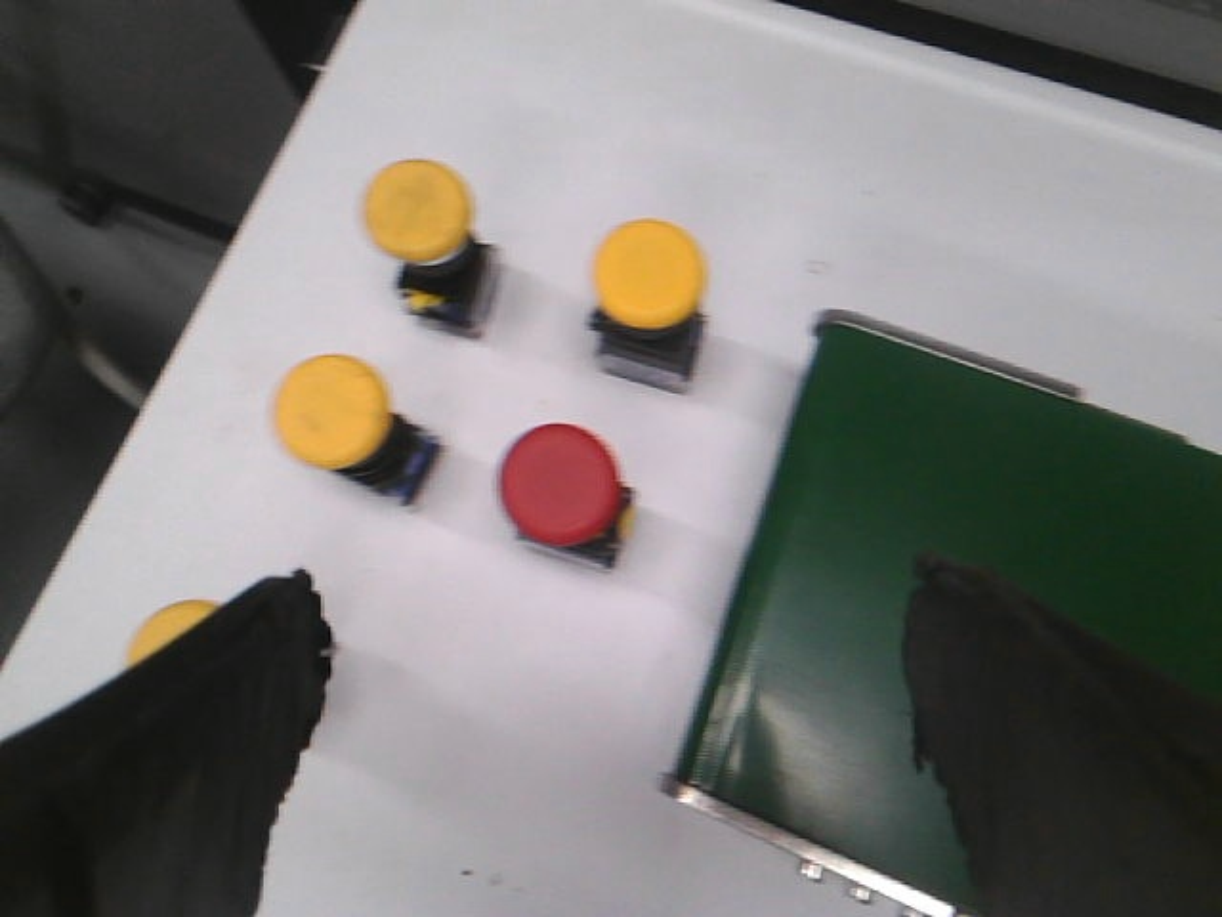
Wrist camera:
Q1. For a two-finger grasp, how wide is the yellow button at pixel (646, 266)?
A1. From the image, the width of the yellow button at pixel (646, 266) is estimated at 0.036 m.

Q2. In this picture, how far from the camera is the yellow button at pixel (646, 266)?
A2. The estimated depth of the yellow button at pixel (646, 266) from the camera is 0.303 m.

